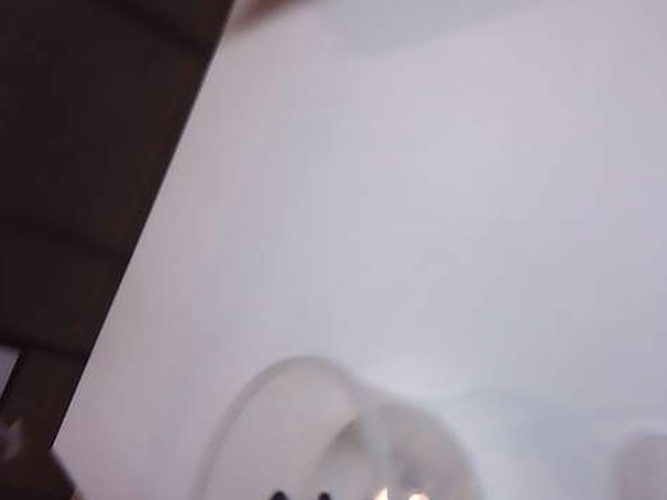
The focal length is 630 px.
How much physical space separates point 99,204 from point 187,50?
616 millimetres

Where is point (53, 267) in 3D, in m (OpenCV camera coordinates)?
(-0.862, 0.054, 2.000)

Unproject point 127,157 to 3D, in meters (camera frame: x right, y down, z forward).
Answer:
(-0.676, -0.305, 2.121)

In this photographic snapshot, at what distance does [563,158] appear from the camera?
12.98 inches

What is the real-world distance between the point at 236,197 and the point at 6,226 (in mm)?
1543

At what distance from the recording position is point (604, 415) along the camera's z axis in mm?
262

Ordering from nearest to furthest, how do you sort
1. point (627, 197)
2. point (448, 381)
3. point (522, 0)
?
point (627, 197) < point (448, 381) < point (522, 0)

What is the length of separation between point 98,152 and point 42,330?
57.9cm

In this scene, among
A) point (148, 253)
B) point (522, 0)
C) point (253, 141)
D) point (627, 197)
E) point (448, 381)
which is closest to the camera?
point (627, 197)

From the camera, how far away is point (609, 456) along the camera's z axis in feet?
0.833

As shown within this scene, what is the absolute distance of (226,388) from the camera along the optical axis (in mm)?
528

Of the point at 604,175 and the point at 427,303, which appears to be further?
the point at 427,303

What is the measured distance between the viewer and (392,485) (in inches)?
13.43

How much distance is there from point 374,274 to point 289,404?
108mm

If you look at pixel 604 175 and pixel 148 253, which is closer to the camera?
pixel 604 175

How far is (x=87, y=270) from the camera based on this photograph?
6.740 feet

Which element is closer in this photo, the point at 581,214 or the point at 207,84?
the point at 581,214

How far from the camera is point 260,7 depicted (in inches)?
32.33

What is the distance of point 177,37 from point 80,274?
86.9cm

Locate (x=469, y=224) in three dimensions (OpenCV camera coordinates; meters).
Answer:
(0.080, -0.015, 0.369)

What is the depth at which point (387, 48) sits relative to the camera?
524mm

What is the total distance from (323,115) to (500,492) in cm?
37.5

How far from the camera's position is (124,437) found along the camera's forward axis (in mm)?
657
